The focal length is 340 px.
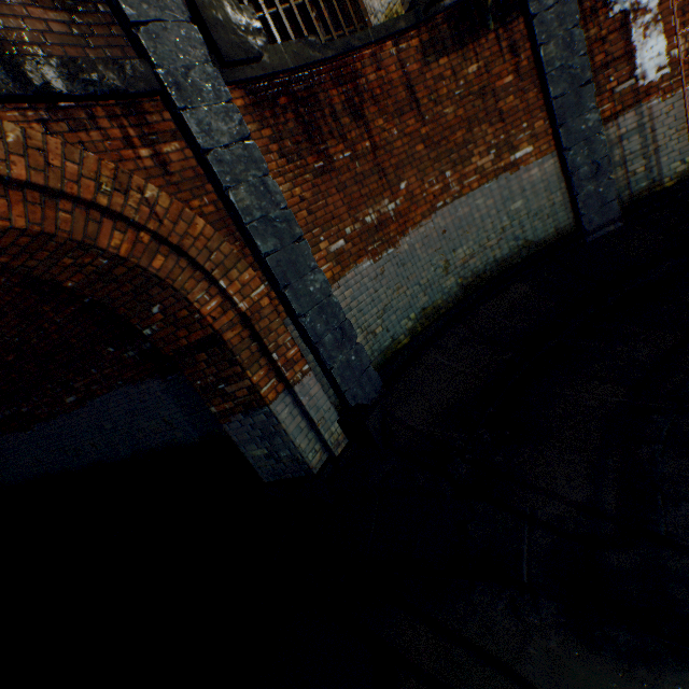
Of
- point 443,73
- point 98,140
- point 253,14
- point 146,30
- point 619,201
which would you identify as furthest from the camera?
point 619,201

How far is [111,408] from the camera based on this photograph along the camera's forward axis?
6.08 metres

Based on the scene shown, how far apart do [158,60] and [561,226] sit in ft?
21.2

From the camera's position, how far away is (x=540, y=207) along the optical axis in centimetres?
612

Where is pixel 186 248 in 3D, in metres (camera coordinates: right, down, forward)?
(-1.49, -0.91, 3.26)

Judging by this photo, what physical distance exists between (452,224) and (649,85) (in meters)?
3.77

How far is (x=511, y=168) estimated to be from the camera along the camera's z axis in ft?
19.1

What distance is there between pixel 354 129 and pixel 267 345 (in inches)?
132

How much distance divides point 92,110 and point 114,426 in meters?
5.34

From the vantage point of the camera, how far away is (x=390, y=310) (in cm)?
533

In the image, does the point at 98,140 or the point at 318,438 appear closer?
the point at 98,140

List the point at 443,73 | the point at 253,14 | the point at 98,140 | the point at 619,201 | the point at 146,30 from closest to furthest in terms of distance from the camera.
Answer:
1. the point at 98,140
2. the point at 146,30
3. the point at 253,14
4. the point at 443,73
5. the point at 619,201

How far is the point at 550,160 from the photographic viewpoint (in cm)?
590

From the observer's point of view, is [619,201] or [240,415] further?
[619,201]

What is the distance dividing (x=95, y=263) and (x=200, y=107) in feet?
6.18

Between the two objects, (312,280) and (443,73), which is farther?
(443,73)

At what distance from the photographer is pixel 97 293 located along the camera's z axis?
337 cm

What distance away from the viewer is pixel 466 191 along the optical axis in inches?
226

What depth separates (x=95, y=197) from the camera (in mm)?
2734

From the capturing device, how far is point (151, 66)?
128 inches

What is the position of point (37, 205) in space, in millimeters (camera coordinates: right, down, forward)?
(-2258, -1024, 2531)

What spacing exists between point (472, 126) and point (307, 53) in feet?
9.14

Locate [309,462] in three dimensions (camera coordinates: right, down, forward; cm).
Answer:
(-43, 143, 419)
